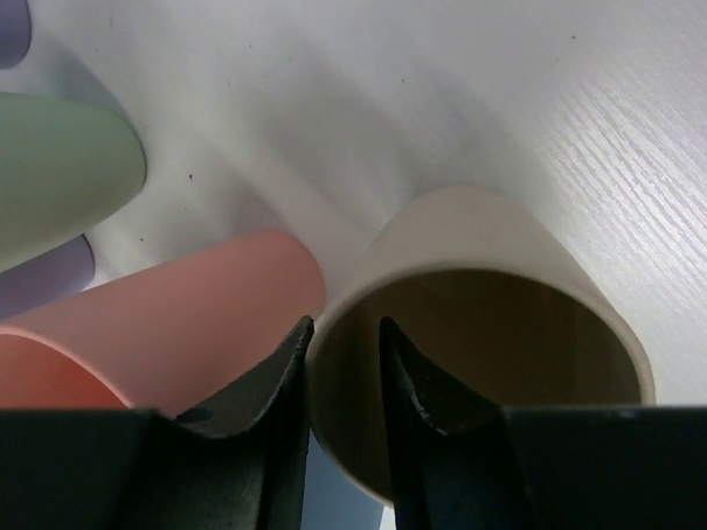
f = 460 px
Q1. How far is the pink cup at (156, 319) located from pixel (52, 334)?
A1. 2.7 centimetres

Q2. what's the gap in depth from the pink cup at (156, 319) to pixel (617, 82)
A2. 2.3 centimetres

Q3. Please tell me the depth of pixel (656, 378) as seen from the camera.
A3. 19.6 centimetres

